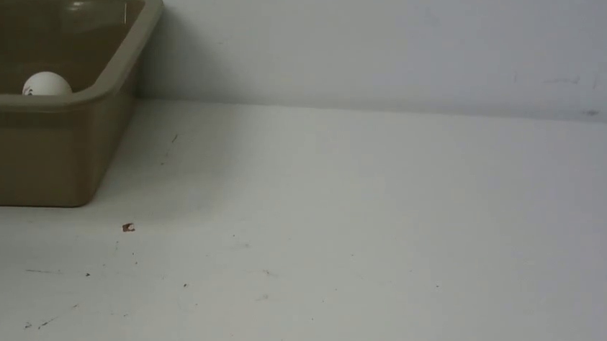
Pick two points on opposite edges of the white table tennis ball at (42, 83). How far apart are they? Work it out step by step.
Actual size ~ 3.5 cm
Opposite edges: (24, 83), (68, 83)
Size in the image = 68 - 24 = 44 px
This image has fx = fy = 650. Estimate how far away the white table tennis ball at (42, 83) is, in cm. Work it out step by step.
Depth = focal length * actual size / size in the image = 650 * 3.5 / 44 = 51.7 cm
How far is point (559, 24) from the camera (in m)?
0.509
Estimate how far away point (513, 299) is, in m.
0.361
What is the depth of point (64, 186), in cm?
43.0
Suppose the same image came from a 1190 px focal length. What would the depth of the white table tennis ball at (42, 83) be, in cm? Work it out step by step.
Depth = focal length * actual size / size in the image = 1190 * 3.5 / 44 = 94.7 cm
